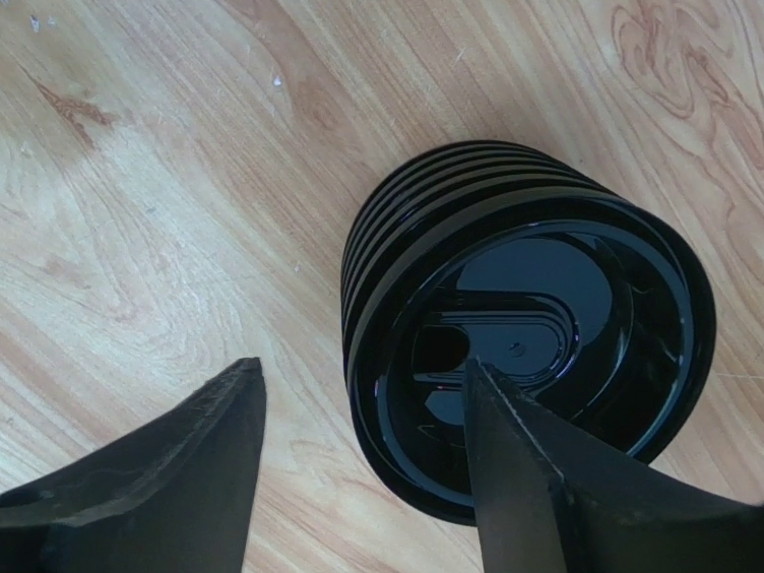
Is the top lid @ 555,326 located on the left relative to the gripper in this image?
Nope

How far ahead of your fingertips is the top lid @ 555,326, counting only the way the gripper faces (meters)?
0.020 meters in the pointing direction.

